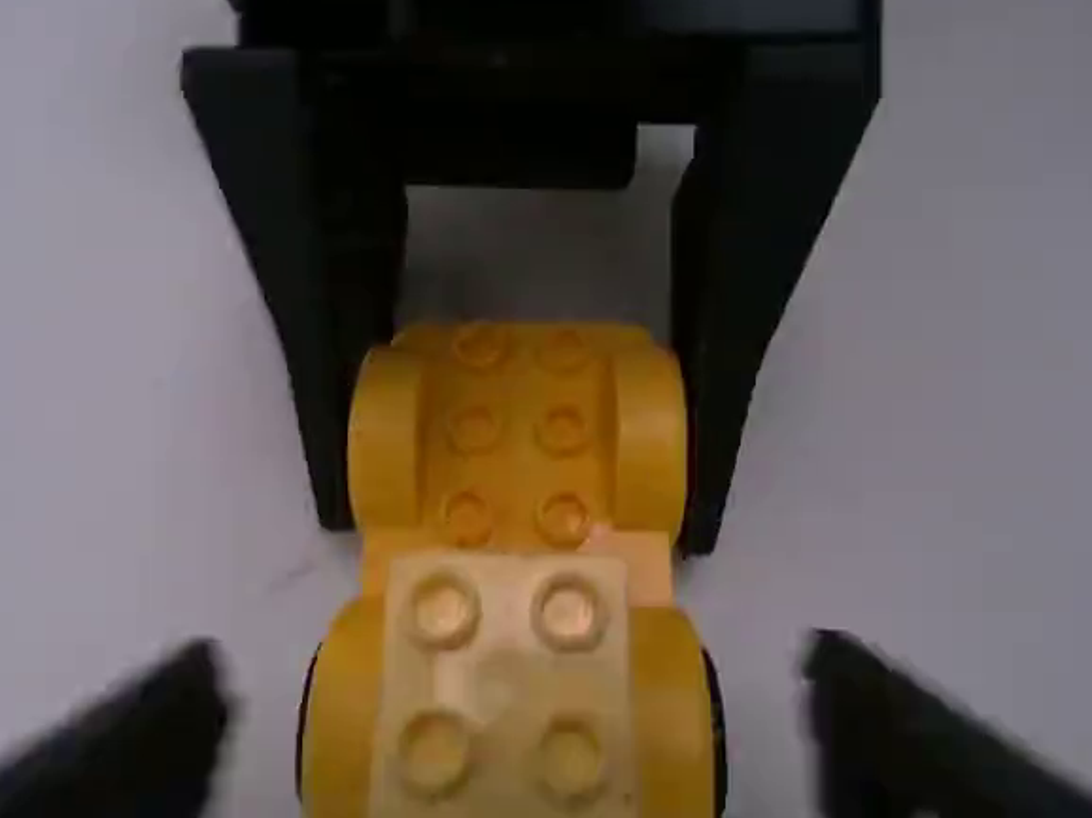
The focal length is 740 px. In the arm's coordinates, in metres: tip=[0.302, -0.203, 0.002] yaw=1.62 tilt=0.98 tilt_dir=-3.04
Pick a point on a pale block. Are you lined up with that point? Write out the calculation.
Pale block: pixel (509, 673)
Spot straight below the gripper: (521, 680)
Error right in the image ≈ -0.001 m
Error up in the image ≈ 0.001 m
Image right, in the arm's axes = (cos(yaw), sin(yaw)) = (cos(1.62), sin(1.62)) = (-0.049, 0.999)
Image up, in the arm's axes = (-sin(yaw), cos(yaw)) = (-0.999, -0.049)
Move = error right × image right + error up × image up = -0.001 × (-0.049, 0.999) + 0.001 × (-0.999, -0.049) = (-0.001, -0.001) m
Target = tip + move = (0.302, -0.203) + (-0.001, -0.001) = (0.301, -0.204) m
Distance to move = √((-0.001)² + (-0.001)²) = 0.001 m
Lined up (within 0.02 m)? 0.001 < 0.02, so yes
